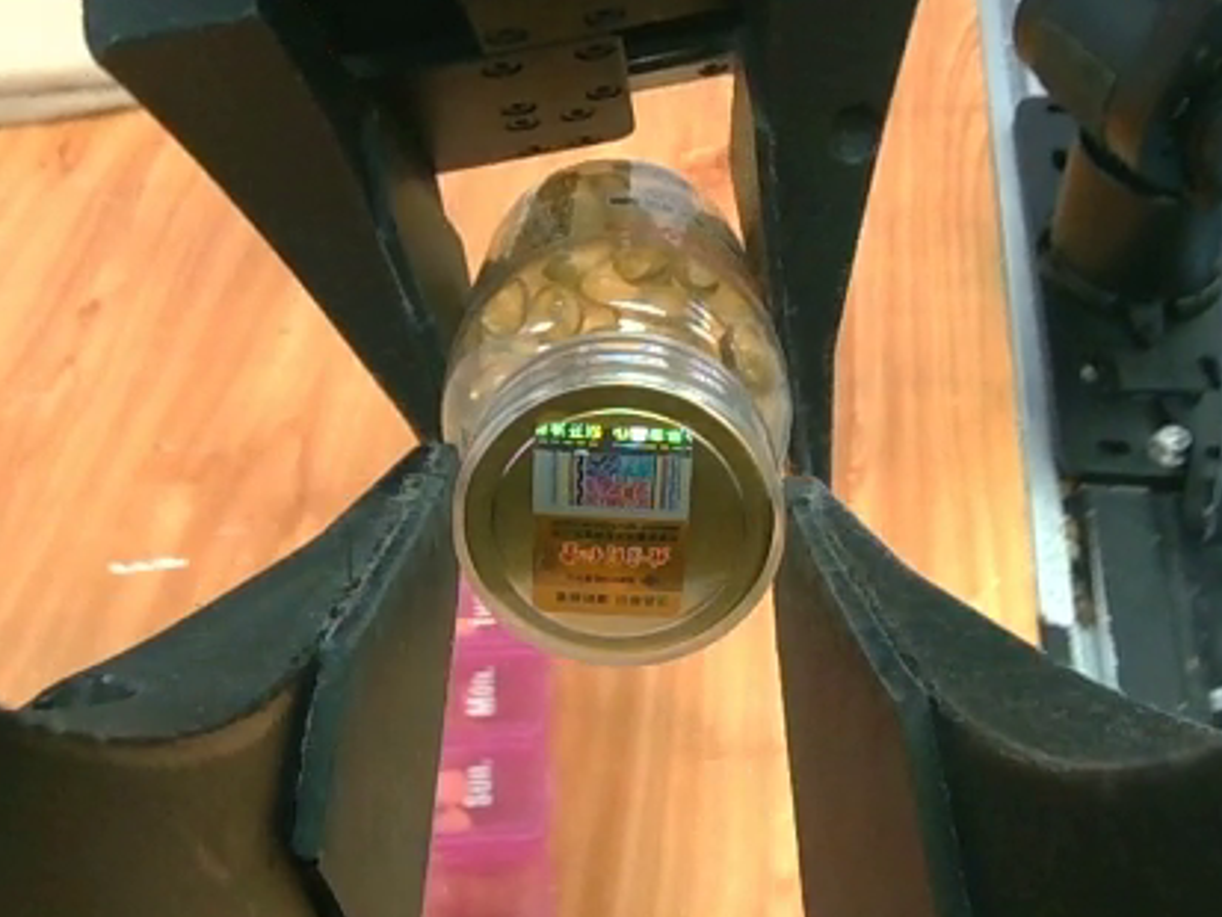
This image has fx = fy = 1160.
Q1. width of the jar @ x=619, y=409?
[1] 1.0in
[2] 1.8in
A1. [2] 1.8in

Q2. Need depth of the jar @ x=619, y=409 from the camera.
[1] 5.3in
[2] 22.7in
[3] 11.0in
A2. [1] 5.3in

